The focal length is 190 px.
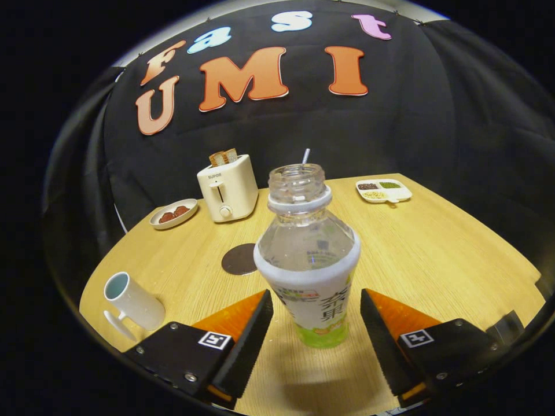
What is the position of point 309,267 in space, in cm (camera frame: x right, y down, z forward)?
(1.5, 3.3, 8.7)

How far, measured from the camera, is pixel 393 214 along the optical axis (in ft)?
1.22

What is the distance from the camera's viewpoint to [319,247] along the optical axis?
0.09 metres

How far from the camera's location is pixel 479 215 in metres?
0.48

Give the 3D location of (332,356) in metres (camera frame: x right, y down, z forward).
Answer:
(0.046, 0.181, 0.135)

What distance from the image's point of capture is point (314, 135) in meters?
0.63

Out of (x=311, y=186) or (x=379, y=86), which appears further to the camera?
(x=379, y=86)

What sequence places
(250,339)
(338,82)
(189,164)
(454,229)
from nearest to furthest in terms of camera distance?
(250,339) < (454,229) < (338,82) < (189,164)

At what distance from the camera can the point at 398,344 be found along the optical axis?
51mm

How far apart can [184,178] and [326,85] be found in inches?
28.22

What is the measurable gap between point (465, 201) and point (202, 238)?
1.08 metres

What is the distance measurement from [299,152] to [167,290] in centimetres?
62.7

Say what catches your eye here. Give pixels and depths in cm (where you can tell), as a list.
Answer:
- divided white dish [383,191]: 45.9 cm
- white cup [134,301]
- cream toaster [227,188]: 45.3 cm
- clear plastic bottle [307,254]
- dark round coaster [239,258]: 34.0 cm
- wooden table [451,254]: 20.9 cm

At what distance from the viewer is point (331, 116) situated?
0.58 meters

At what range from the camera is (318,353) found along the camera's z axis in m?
0.14

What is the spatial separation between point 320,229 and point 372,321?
0.08 meters

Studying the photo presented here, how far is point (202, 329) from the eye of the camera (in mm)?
81

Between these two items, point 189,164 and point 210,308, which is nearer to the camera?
point 210,308
